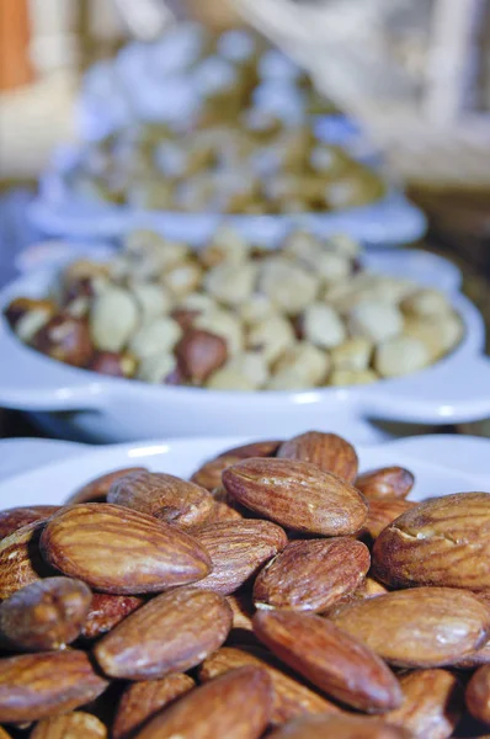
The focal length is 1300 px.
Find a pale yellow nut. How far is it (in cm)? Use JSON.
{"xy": [400, 356], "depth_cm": 28.6}
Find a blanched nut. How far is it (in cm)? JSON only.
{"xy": [113, 319], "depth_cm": 29.7}
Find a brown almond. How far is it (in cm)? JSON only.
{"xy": [121, 549], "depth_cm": 19.9}
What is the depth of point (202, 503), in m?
0.215
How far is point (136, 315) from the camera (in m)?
0.301
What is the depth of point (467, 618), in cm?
19.5
